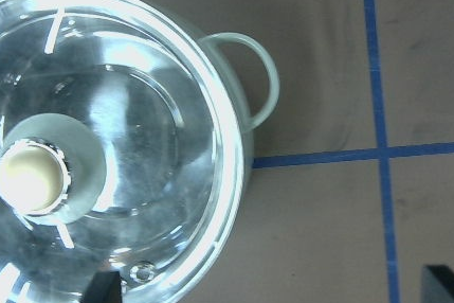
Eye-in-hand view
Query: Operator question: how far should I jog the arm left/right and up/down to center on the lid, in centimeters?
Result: 10.8 centimetres left; 1.8 centimetres up
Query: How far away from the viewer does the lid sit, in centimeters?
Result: 29.2 centimetres
